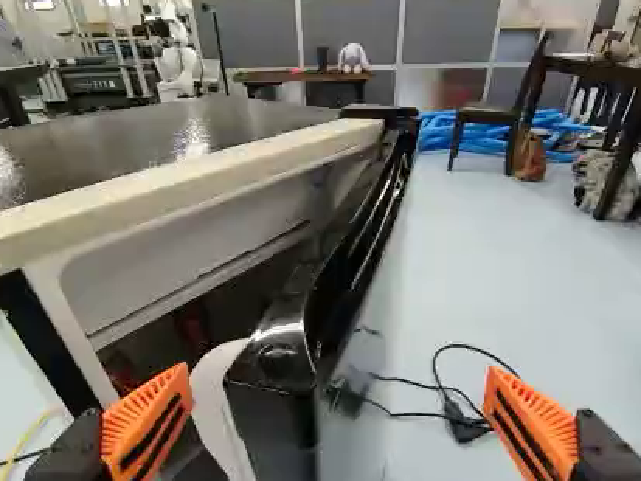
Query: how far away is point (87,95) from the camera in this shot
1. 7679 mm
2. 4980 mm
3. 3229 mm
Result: 2
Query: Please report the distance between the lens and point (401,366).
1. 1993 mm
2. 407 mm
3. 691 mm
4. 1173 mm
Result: 4
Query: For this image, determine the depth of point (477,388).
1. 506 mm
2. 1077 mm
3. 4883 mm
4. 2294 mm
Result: 2
